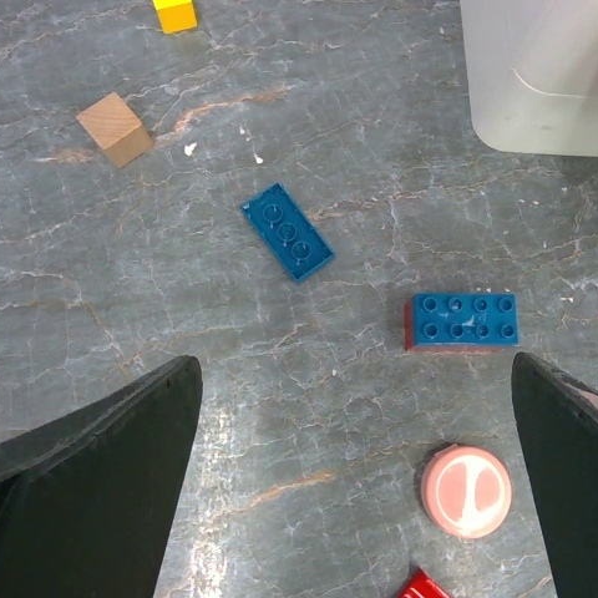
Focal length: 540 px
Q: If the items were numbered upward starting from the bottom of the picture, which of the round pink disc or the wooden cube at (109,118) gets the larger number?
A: the wooden cube
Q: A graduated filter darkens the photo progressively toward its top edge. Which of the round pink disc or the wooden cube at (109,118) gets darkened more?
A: the wooden cube
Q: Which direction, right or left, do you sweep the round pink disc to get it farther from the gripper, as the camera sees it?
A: right
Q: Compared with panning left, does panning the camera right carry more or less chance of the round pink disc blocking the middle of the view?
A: more
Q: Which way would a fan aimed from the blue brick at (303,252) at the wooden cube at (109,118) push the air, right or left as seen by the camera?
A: left
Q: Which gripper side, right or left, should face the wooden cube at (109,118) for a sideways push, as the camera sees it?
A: left
